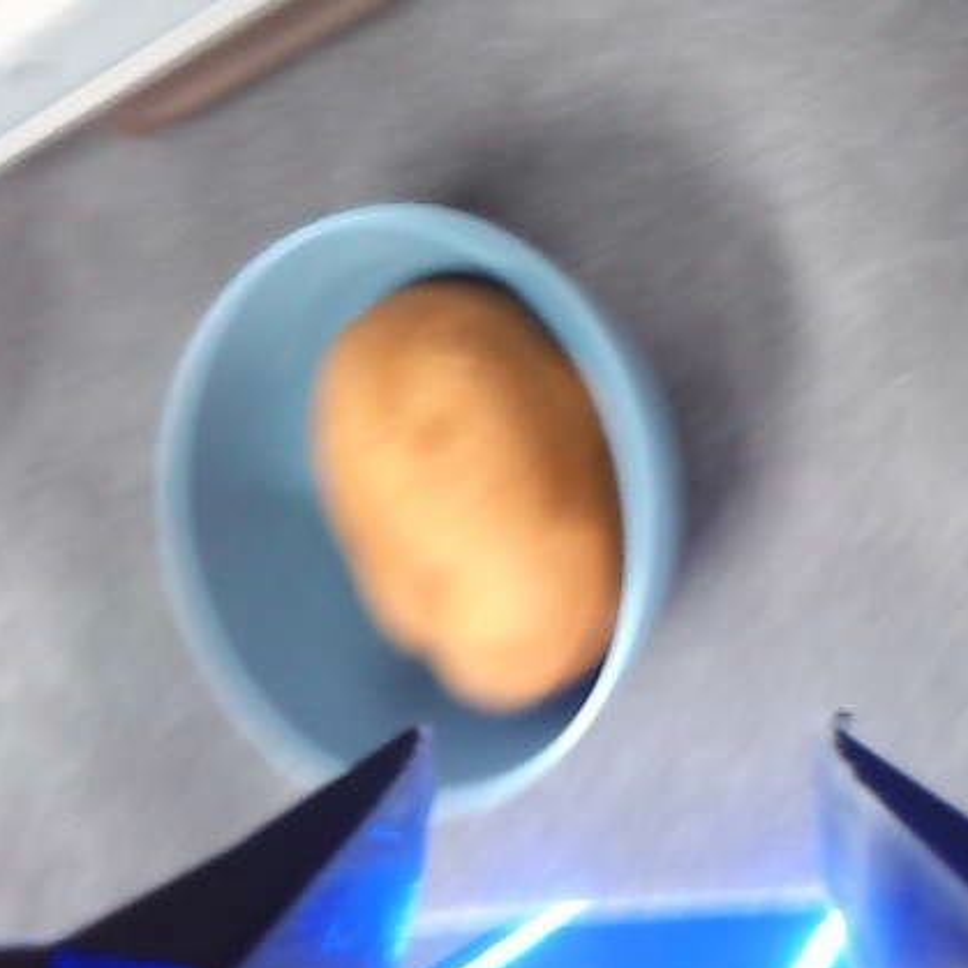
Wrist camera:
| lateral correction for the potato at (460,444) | left |
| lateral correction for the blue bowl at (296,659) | left |
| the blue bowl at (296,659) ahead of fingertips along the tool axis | 4.1in |
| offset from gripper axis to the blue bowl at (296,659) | left: 3.1in, down: 1.5in |
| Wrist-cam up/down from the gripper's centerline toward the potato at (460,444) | up |
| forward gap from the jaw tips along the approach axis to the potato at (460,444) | 3.1in |
